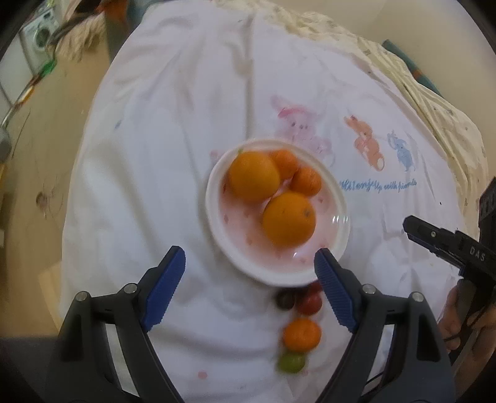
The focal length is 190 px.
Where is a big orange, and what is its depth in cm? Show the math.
Pixel: (254, 174)
Edges: (243, 152), (263, 200)
Size in the image = √((263 − 243)² + (200 − 152)²) = 52 px
True size ≈ 5.9 cm
Depth = focal length × true size / size in the image = 190 × 5.9 / 52 = 21.6 cm
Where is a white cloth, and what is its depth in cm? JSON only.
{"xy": [204, 79], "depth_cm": 28.3}
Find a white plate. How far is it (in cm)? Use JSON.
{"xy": [260, 272], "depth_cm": 19.2}
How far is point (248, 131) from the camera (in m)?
0.274
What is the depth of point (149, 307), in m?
0.061
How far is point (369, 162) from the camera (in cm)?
33.0
